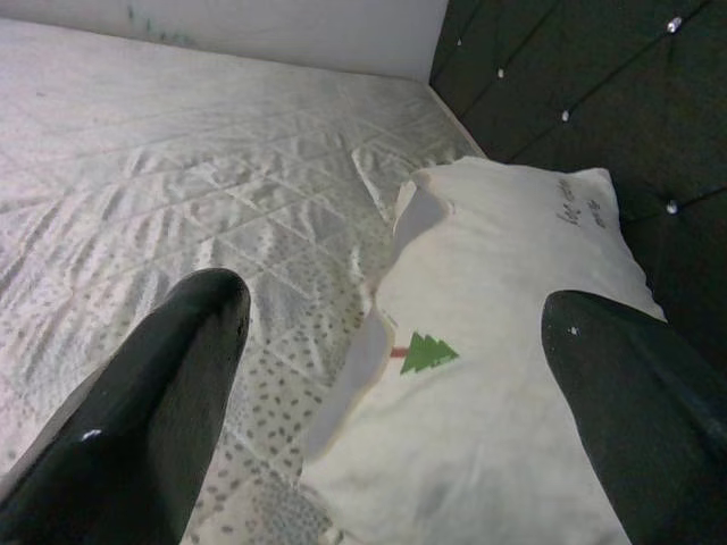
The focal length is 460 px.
Q: Can you tell if point 349,184 is closer to the camera than point 599,388?
A: Nope
Q: Tell me the distance between point 599,388 and point 44,368. Give it in cm.
A: Point 599,388 and point 44,368 are 49.4 cm apart.
Q: What's the camera depth reading for point 118,316? Give it in cm.
A: Relative to the camera, point 118,316 sits at a depth of 49.3 cm.
Q: Tell me how much more distant point 386,361 is than point 66,418. Give it in cm.
A: The extra depth of point 386,361 over point 66,418 is 33.3 cm.
Q: Do you think point 161,44 or point 44,368 is closer to the camera?
A: Of the two, point 161,44 and point 44,368, the one nearest the camera is point 44,368.
Q: What's the spatial distance between point 118,316 and point 349,184? Give it in cm.
A: distance from point 118,316 to point 349,184 is roughly 44.9 cm
